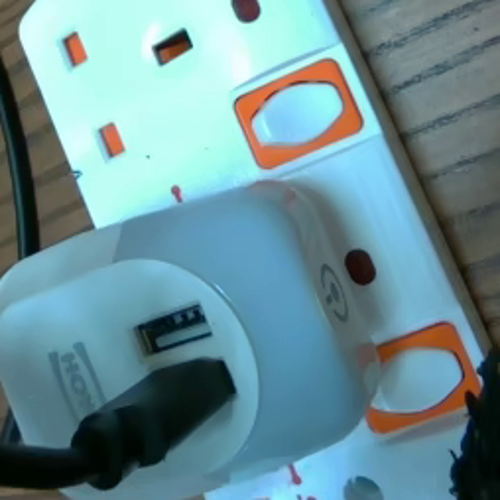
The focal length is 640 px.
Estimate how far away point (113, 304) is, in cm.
10.5
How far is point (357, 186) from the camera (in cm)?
12.1
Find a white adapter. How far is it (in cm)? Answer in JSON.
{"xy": [201, 280], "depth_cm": 9.7}
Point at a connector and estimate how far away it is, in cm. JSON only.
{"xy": [136, 428], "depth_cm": 8.1}
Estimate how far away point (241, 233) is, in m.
0.098
